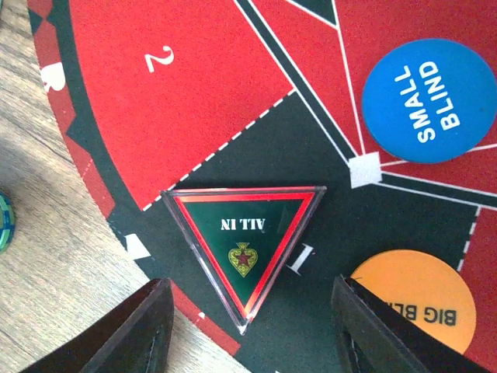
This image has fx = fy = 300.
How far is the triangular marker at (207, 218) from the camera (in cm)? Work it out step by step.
Actual size ≈ 6.2 cm
Edges: (162, 193), (284, 261)
Apparent size = sqrt((284 - 162)^2 + (261 - 193)^2) = 140 px
Distance from the camera = focal length * actual size / apparent size = 300 * 6.2 / 140 = 13.3 cm
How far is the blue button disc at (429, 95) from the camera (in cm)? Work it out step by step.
Actual size ≈ 4.9 cm
Edges: (429, 39), (429, 162)
Apparent size = 162 - 39 = 123 px
Distance from the camera = focal length * actual size / apparent size = 300 * 4.9 / 123 = 12.0 cm
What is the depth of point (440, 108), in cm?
11.6
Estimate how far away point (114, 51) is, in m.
0.14
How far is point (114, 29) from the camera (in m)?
0.14
